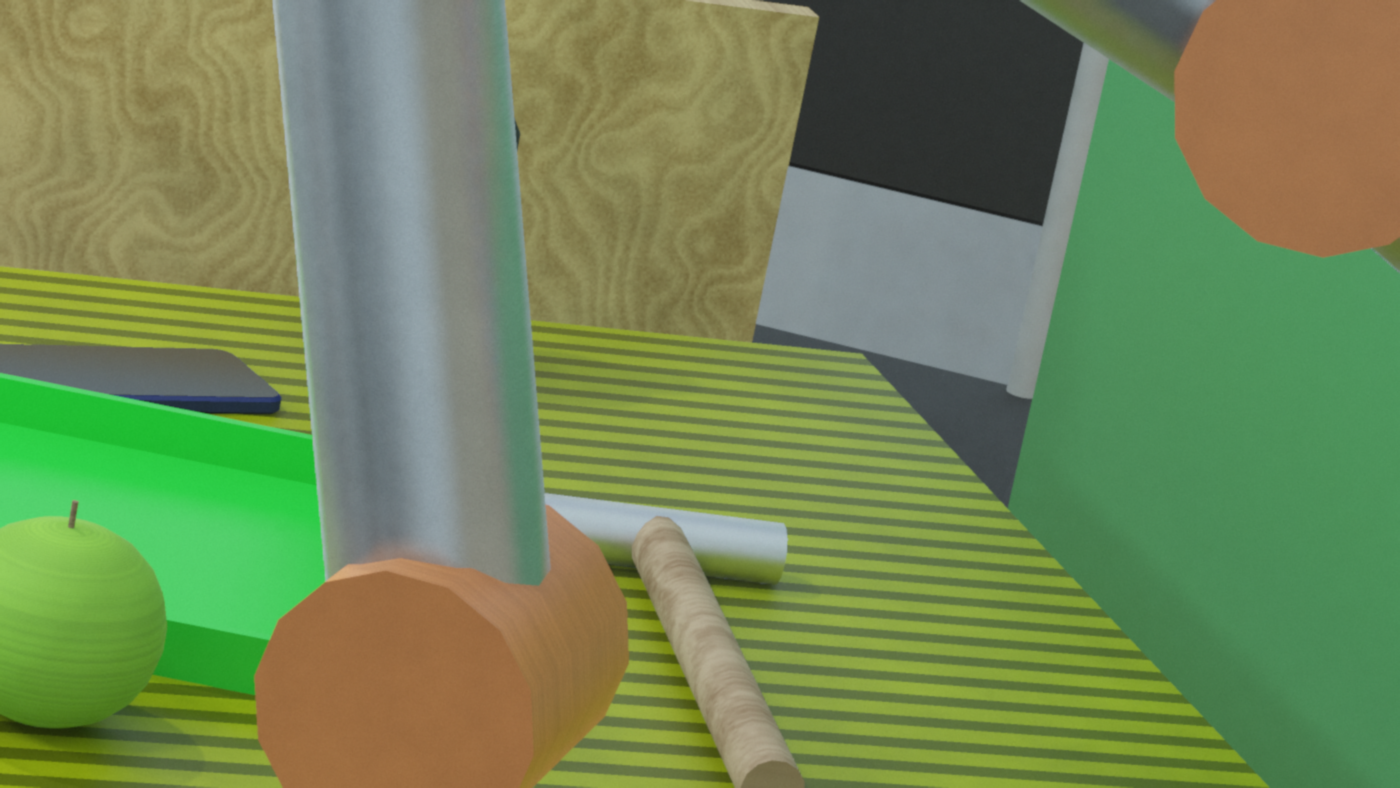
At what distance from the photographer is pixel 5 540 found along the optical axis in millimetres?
1723

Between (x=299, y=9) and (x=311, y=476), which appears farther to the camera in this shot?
(x=311, y=476)

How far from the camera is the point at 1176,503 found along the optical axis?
7.507 feet

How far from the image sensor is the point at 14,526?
5.688 ft

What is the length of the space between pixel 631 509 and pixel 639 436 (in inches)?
7.45

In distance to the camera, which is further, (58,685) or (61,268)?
(61,268)

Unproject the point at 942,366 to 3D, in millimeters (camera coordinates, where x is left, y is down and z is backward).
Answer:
(-272, -31, -5332)

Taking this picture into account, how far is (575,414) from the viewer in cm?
222.9

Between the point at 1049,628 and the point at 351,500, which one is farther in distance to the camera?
the point at 1049,628

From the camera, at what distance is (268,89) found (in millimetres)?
2489

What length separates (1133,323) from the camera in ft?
7.728

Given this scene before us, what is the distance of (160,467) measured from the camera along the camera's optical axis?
80.07 inches

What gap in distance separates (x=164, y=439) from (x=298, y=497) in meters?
0.066

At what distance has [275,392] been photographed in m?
2.146

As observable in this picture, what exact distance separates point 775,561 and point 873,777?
0.199 metres

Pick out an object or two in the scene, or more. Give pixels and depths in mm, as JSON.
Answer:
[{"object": "hammer", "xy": [698, 616], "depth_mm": 1922}]

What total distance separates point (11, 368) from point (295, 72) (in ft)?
2.342

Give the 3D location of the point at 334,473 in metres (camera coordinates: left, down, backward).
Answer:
(0.111, 0.024, -1.447)
